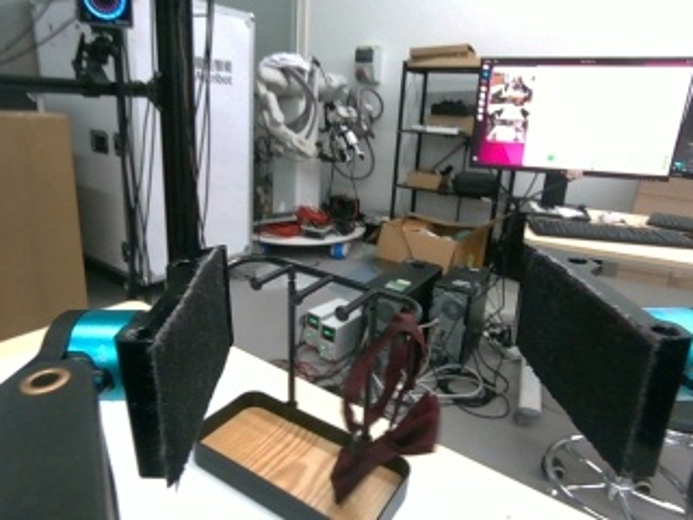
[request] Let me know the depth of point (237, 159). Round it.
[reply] 250 centimeters
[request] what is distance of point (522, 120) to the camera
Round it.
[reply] 159 centimeters
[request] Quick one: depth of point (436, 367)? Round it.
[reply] 186 centimeters
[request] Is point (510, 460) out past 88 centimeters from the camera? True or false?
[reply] true
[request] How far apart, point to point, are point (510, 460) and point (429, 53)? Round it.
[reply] 242 centimeters
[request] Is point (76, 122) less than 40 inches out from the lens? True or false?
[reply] false
